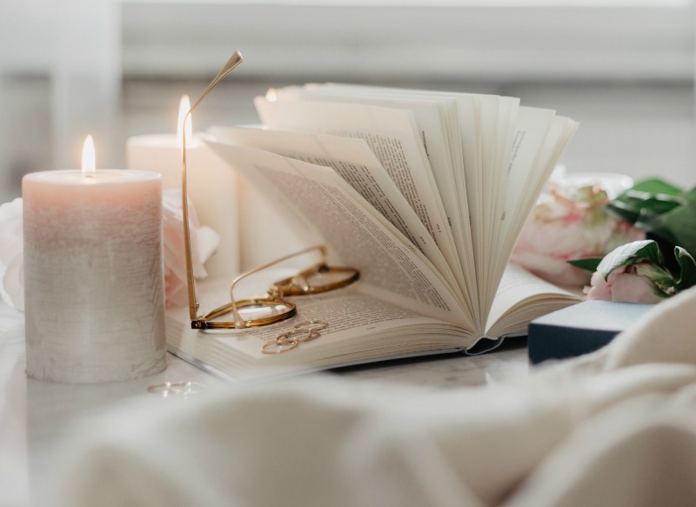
[request] Which of the open book seen at (394, 220) and the navy blue box seen at (580, 329) is at the front, depth-wise?
[reply] The navy blue box.
[request] The white candle seen at (93, 275) from the eyeglass temple arm seen at (184, 184), distance in centimeters?
[reply] Approximately 8.7 centimetres.
[request] Estimate how far from the lens the eyeglass temple arm seen at (184, 184) is. [centimeters]
[reply] Approximately 67.2 centimetres.
